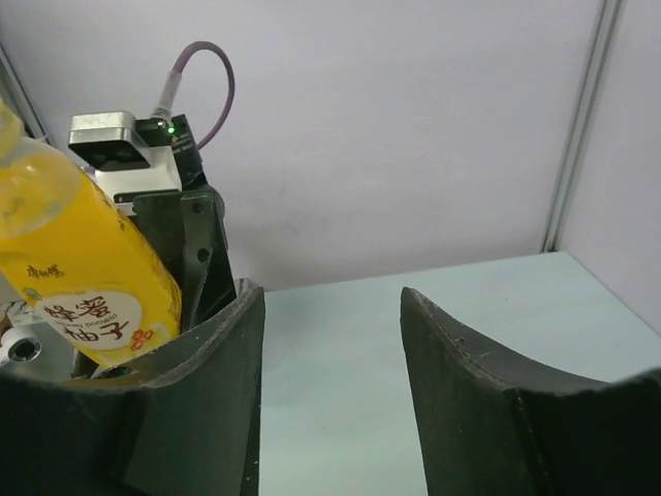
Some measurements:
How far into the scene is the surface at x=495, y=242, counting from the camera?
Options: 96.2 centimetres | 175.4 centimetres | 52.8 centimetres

96.2 centimetres

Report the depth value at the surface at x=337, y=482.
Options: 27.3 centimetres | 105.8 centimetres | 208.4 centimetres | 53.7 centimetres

53.7 centimetres

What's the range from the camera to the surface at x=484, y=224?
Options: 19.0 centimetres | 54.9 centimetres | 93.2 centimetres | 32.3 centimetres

93.2 centimetres

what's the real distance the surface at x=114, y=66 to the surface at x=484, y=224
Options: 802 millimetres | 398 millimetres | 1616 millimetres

802 millimetres

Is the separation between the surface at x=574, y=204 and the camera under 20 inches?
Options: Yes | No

No

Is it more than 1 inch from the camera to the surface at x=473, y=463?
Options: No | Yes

Yes

